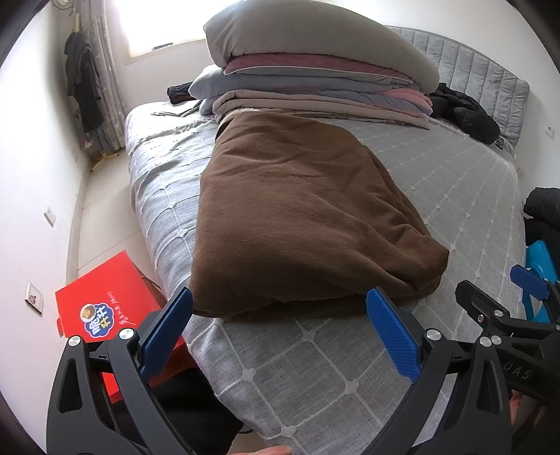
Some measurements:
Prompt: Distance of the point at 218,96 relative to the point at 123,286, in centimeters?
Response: 70.0 cm.

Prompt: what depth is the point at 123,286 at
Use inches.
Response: 15.6 in.

